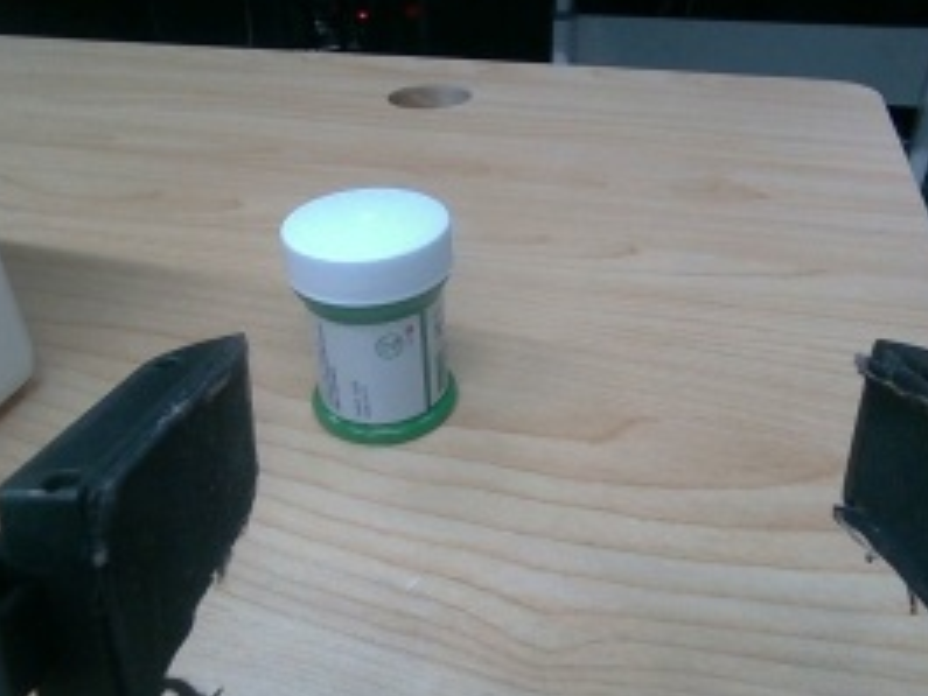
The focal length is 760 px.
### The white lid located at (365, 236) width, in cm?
About 3.8cm.

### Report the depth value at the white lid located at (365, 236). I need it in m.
About 0.176m.

